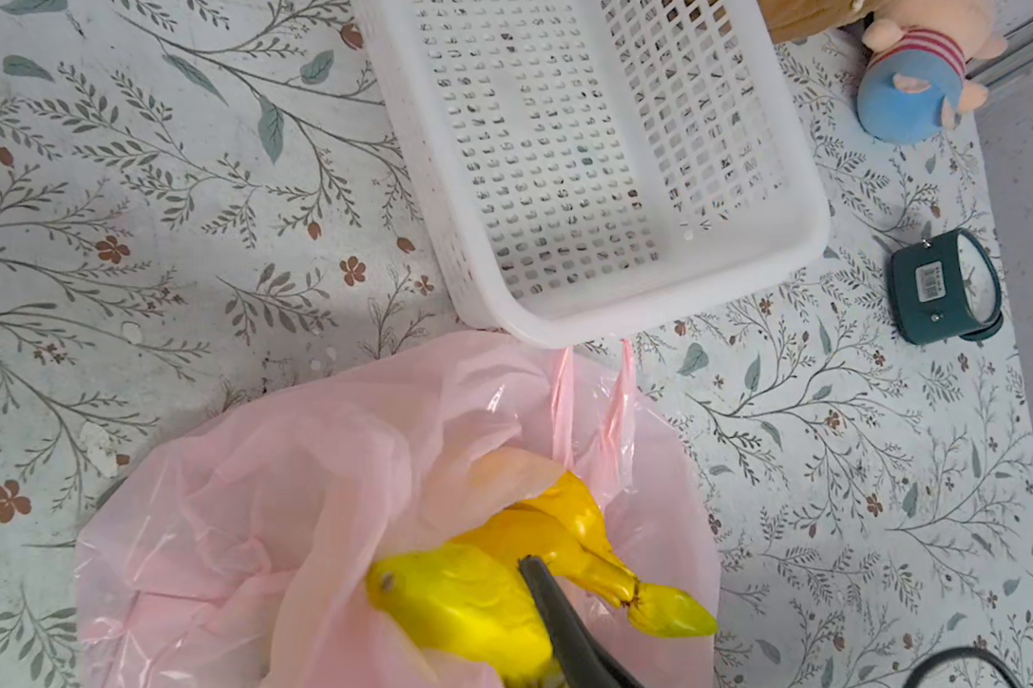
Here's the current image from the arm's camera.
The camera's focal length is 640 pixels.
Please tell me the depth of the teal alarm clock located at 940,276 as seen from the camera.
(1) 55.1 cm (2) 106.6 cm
1

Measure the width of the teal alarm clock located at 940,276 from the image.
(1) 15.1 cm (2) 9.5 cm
2

